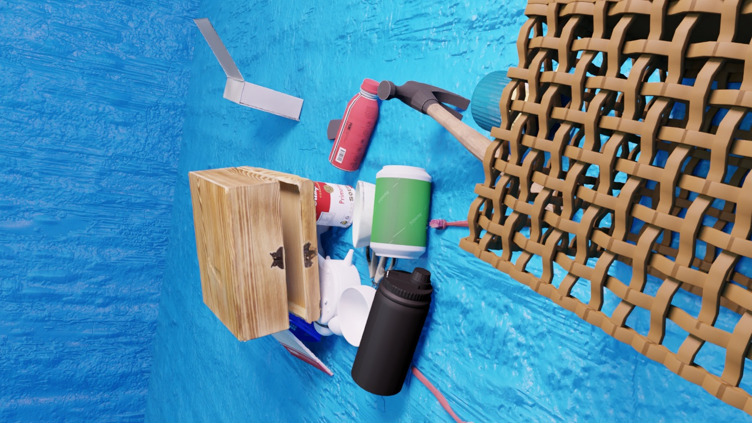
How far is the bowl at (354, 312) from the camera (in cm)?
93.8
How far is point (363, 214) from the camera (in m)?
0.902
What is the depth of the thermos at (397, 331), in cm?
83.5
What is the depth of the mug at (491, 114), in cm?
64.8
